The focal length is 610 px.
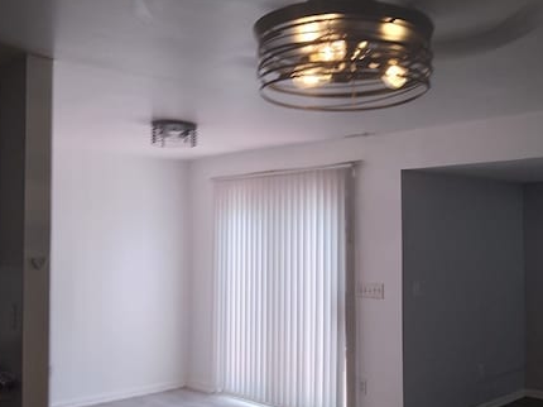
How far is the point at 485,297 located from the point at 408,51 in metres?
4.16

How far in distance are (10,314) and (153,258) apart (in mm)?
3602

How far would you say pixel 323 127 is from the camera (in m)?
4.45

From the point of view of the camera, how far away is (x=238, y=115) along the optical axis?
4.07 meters

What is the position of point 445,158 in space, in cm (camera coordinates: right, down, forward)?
(128, -33, 438)

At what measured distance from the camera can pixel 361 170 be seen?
494 cm

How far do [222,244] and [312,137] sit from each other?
5.92 ft

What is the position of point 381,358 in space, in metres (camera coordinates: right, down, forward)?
(0.87, 1.22, 4.75)

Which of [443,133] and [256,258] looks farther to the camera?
[256,258]

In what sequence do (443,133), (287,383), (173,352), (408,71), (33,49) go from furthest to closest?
(173,352) → (287,383) → (443,133) → (33,49) → (408,71)

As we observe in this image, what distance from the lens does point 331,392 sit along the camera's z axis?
5.06 meters

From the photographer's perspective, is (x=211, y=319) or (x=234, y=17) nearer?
(x=234, y=17)

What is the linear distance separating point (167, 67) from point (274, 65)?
1047 millimetres

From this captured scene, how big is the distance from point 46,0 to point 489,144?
118 inches

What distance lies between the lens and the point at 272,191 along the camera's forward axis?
224 inches

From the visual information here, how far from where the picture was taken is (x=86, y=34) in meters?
2.50

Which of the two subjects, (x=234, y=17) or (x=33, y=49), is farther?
(x=33, y=49)

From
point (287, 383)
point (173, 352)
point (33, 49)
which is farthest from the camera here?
point (173, 352)

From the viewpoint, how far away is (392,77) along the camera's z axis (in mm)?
2051

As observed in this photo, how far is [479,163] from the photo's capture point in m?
4.24

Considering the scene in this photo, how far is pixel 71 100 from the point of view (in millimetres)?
3734

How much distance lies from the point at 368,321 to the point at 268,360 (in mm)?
1252

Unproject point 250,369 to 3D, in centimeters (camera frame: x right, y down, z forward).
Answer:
(-19, 159, 586)
